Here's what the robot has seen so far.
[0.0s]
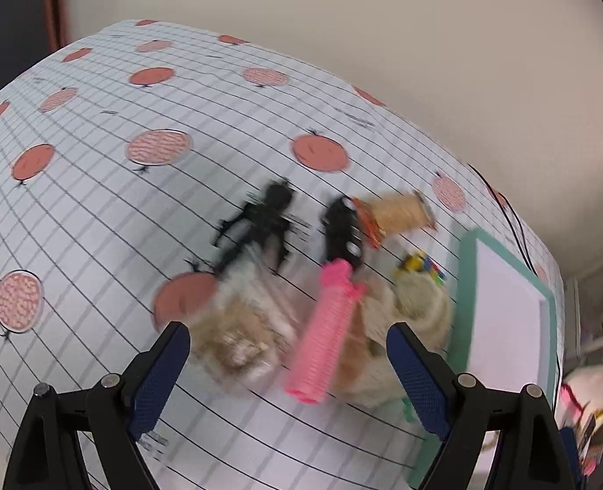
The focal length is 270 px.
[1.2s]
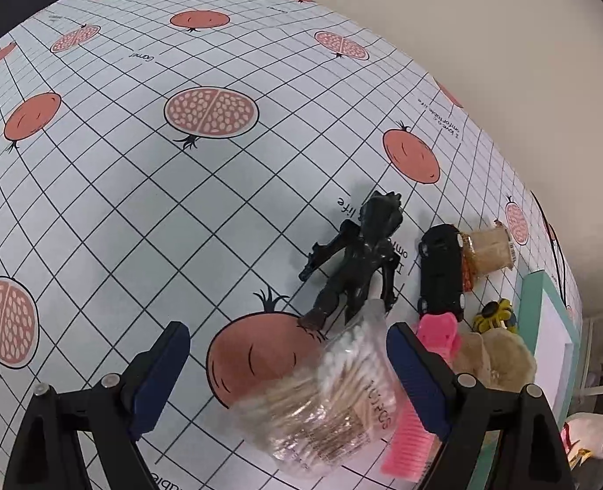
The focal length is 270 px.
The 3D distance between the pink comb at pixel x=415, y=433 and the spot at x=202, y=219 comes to 17.8 centimeters.
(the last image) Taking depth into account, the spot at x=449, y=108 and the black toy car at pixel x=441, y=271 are 26.0 centimeters apart.
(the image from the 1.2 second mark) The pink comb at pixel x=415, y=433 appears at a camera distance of 11.6 centimeters.
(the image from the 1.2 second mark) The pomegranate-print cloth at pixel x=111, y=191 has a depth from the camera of 13.6 centimeters.
